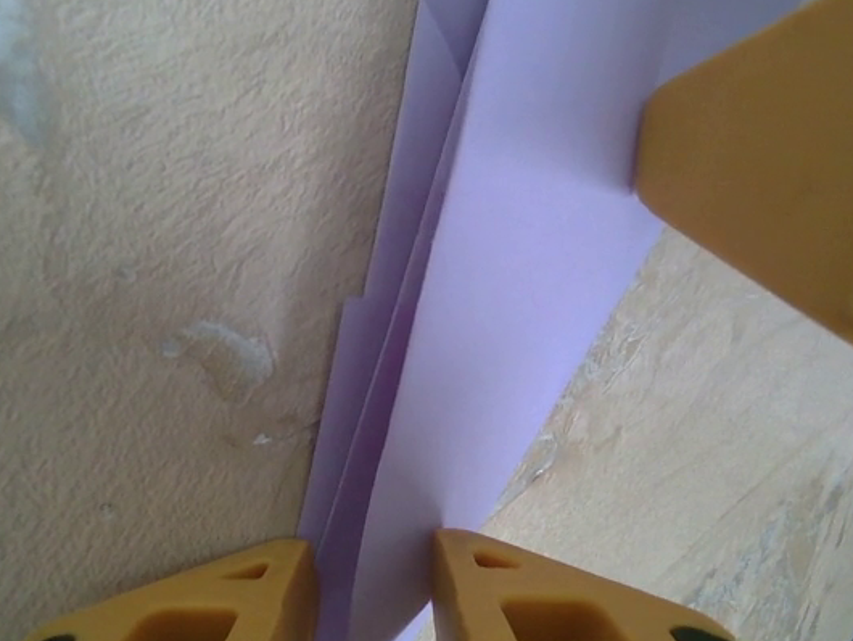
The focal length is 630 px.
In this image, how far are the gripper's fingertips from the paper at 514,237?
5.2 cm
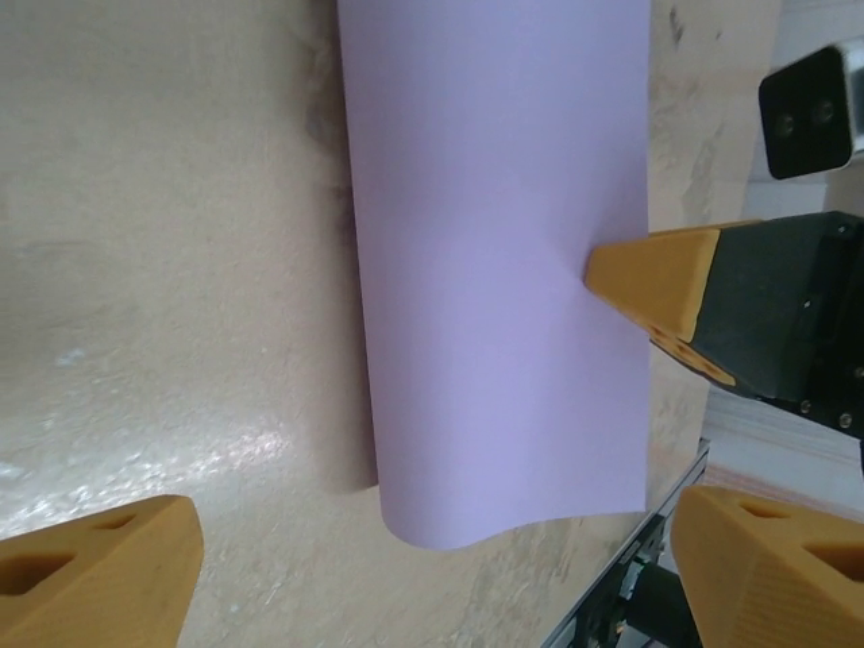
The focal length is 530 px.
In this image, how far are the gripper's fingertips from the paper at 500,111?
11.2 cm
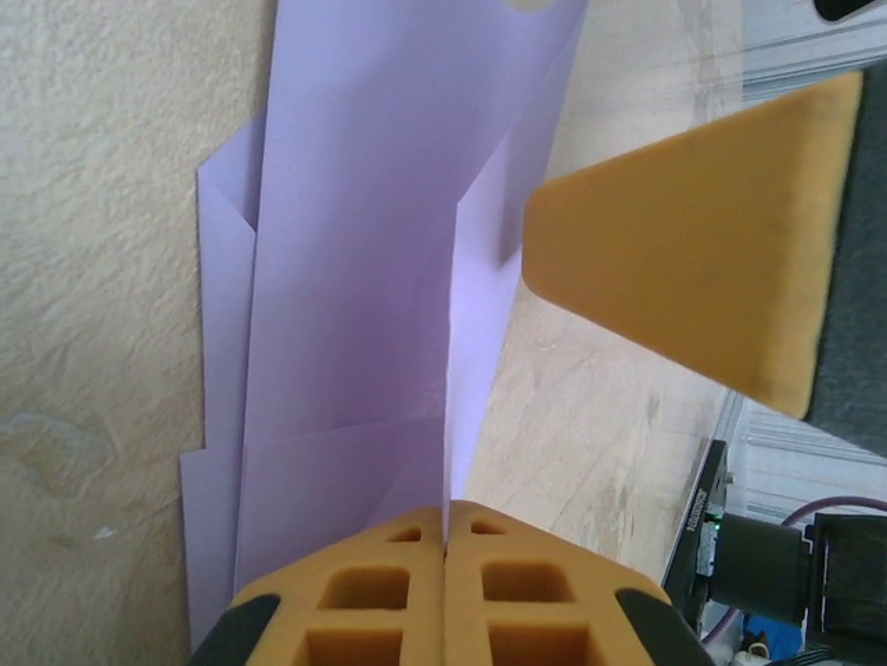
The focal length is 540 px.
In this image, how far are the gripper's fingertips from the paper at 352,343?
3.6 cm
